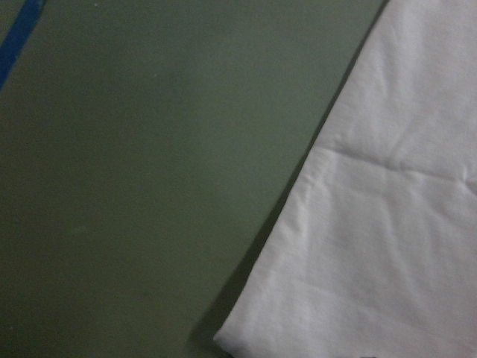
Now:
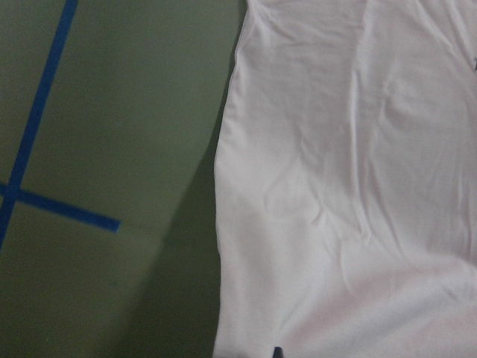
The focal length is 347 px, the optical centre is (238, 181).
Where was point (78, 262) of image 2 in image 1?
out of view
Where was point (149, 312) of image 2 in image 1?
out of view
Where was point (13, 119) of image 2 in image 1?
out of view
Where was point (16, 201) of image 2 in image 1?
out of view
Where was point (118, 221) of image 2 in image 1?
out of view
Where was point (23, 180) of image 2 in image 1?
out of view
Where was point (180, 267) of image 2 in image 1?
out of view
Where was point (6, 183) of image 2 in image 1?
out of view
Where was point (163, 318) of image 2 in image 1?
out of view
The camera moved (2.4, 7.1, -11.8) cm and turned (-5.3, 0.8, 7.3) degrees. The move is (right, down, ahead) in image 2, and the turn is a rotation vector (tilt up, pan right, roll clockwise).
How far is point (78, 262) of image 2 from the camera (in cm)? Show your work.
Match in image 1: out of view, so can't triangulate
Depth ≈ 28.3 cm
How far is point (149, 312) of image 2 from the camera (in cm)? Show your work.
Match in image 1: out of view, so can't triangulate
Depth ≈ 28.4 cm
